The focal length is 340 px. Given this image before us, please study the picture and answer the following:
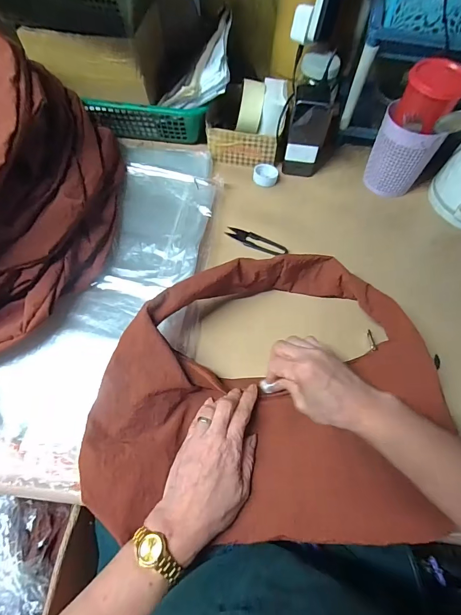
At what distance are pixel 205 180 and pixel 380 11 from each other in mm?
350

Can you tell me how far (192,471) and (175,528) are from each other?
0.048m

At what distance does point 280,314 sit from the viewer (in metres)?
0.484

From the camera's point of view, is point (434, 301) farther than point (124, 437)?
Yes

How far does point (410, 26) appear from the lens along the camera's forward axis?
48.6 cm

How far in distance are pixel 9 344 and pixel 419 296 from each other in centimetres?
55.1

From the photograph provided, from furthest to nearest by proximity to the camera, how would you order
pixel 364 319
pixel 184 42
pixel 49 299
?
pixel 184 42 → pixel 364 319 → pixel 49 299

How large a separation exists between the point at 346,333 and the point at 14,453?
42.3 cm

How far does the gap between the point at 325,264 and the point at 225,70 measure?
33.7 cm

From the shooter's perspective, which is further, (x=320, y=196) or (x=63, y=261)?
(x=320, y=196)

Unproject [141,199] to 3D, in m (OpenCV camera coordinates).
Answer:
(-0.142, -0.173, 0.535)

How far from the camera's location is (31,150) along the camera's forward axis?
43.0 centimetres

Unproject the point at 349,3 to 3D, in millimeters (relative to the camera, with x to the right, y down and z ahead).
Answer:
(204, -518, 571)

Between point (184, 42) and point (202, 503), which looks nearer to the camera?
point (202, 503)

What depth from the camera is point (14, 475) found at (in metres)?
0.357

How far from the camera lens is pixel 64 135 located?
46.6 cm

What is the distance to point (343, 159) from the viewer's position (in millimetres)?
628

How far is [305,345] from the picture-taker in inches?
15.14

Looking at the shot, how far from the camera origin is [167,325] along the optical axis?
435mm

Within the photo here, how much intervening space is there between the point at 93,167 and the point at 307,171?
14.19 inches

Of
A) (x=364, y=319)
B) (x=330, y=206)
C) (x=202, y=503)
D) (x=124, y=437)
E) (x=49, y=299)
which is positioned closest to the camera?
(x=202, y=503)

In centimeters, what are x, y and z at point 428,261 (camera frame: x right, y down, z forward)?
(31.2, -7.3, 52.8)

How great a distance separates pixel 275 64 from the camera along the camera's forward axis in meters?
0.619
